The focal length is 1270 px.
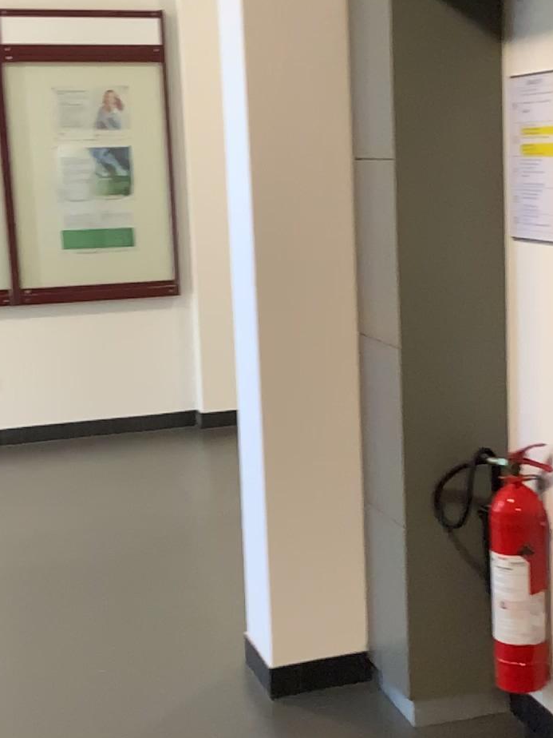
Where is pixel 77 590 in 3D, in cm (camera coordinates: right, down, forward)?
(-73, 82, 479)

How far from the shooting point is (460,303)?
3.41 meters

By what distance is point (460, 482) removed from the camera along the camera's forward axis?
3.50m

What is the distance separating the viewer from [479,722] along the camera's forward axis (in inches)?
140

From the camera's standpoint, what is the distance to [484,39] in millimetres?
3287

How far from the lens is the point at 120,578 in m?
4.91

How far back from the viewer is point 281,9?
140 inches

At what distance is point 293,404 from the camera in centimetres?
377

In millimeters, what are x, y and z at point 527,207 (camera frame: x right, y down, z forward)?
(662, -428, 3331)

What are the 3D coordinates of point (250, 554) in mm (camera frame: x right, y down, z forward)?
(-75, 562, 3885)

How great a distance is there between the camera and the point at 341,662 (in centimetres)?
384

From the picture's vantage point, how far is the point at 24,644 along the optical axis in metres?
4.29
